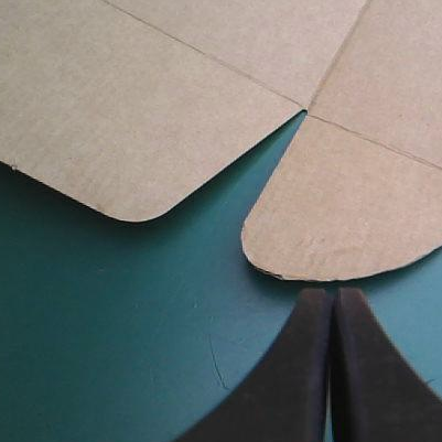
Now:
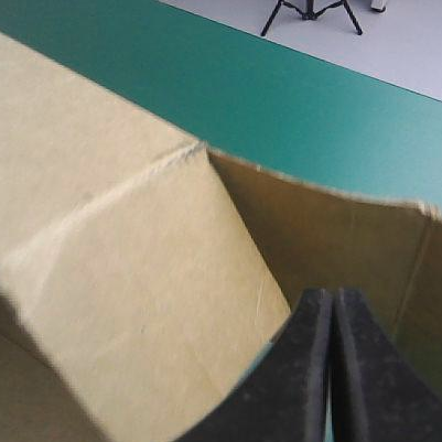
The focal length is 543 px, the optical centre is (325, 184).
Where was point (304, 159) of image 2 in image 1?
out of view
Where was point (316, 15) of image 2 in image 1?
out of view
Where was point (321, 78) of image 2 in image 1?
out of view
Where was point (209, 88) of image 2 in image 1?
out of view
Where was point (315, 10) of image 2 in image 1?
out of view
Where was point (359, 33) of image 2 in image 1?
out of view
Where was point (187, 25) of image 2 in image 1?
out of view
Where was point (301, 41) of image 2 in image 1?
out of view
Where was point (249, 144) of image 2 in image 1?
out of view
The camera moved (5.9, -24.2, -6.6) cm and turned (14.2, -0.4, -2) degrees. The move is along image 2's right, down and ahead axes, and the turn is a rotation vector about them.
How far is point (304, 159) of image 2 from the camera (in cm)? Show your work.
In image 1: out of view, so can't triangulate
Depth ~ 59.9 cm
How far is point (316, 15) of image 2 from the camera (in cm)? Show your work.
In image 1: out of view, so can't triangulate
Depth ~ 201.7 cm
